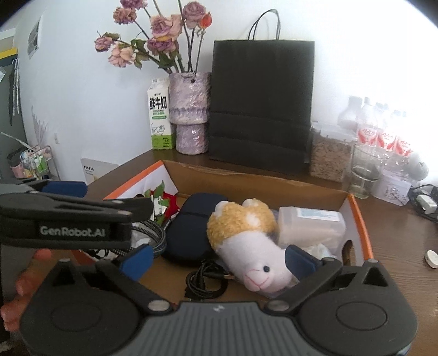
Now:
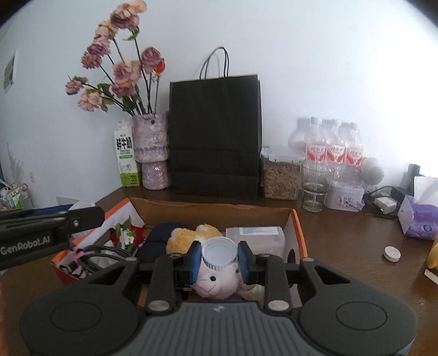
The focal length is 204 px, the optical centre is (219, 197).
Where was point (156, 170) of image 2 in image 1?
[192, 133]
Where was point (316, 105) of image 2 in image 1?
[370, 86]
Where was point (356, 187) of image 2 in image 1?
[404, 180]
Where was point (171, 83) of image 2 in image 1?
[216, 42]
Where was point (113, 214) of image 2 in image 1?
[142, 179]
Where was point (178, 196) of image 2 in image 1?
[215, 163]
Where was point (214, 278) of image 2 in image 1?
[268, 269]
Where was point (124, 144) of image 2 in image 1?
[159, 104]
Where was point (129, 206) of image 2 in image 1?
[161, 170]
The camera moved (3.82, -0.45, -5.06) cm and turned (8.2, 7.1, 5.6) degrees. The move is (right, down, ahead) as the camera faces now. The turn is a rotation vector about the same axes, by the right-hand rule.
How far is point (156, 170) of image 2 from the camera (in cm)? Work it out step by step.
Match in image 1: (192, 133)
Lens distortion: small
Corrected for the turn = (192, 133) rotated by (-8.2, -7.1, -5.6) degrees = (162, 167)
Parallax in x = 162 − 156 = 6 px, too small to triangulate
Depth by eye ≈ 62.0 cm
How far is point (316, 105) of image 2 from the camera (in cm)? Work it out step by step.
Match in image 1: (370, 86)
Lens distortion: too large to triangulate
Depth by eye ≈ 50.8 cm
